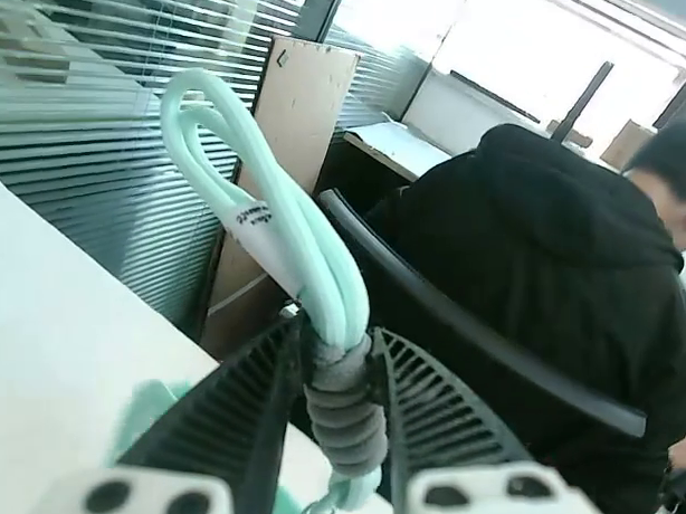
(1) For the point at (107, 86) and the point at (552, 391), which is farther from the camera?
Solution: The point at (107, 86).
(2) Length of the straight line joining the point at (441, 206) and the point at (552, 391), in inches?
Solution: 12.0 inches.
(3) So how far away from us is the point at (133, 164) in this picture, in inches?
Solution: 42.1 inches.
